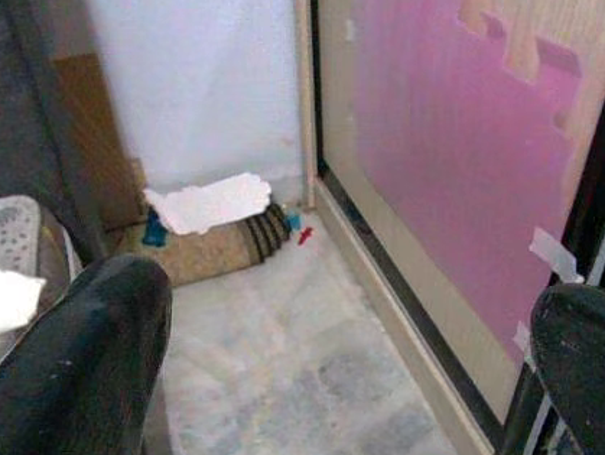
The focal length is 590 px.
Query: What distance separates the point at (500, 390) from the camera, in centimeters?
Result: 75.2 centimeters
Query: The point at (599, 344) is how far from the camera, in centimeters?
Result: 7.9 centimeters
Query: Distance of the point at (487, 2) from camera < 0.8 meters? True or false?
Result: true
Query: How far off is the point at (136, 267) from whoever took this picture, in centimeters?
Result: 9.4 centimeters
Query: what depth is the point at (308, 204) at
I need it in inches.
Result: 56.2 inches
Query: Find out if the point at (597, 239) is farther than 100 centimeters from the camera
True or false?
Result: false
